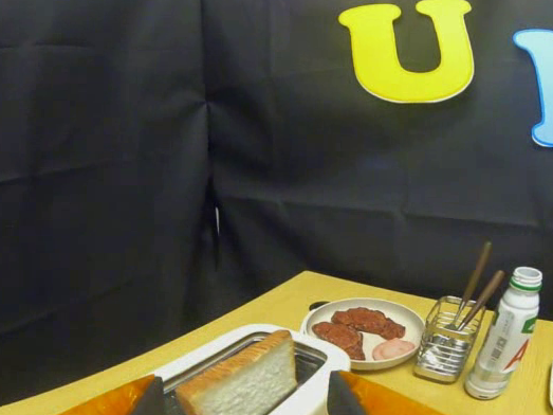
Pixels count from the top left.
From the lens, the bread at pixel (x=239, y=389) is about 189 mm away.
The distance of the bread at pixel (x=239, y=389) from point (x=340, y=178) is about 701 mm.
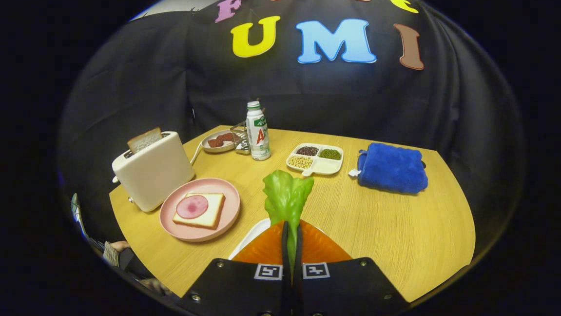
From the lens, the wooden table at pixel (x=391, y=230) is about 225 mm away.
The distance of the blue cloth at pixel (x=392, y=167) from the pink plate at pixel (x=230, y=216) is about 400 mm.
